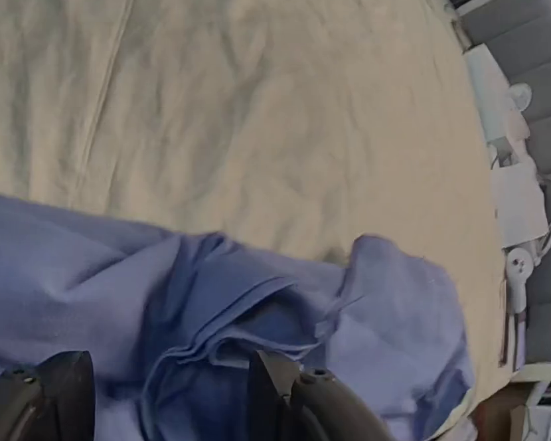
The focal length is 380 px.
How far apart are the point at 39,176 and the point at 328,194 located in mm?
209

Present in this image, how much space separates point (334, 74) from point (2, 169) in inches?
11.92

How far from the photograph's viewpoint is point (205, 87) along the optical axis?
22.4 cm

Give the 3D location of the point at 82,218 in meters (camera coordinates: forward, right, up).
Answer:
(0.150, -0.084, 0.000)

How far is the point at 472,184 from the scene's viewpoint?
62.7cm

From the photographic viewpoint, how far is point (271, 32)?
0.291 m

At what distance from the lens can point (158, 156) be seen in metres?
0.190

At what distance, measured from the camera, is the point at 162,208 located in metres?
0.186

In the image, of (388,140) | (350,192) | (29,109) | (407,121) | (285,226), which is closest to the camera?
(29,109)

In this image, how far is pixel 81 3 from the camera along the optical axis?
17.0cm

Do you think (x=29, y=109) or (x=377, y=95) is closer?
(x=29, y=109)

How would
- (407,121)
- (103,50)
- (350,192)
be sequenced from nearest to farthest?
1. (103,50)
2. (350,192)
3. (407,121)

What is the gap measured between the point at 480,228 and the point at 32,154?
2.174 feet

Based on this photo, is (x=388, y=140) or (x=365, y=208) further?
(x=388, y=140)

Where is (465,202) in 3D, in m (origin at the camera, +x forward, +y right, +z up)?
(0.566, 0.305, 0.024)

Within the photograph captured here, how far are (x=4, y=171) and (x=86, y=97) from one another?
0.058 metres

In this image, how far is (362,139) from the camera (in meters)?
0.353

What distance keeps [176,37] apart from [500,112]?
854 millimetres

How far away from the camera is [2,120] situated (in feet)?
0.431

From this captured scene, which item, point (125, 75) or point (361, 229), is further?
point (361, 229)

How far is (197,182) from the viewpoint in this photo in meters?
0.205

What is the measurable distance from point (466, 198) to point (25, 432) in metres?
0.638

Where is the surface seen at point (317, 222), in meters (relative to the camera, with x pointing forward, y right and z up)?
(0.275, 0.031, -0.001)
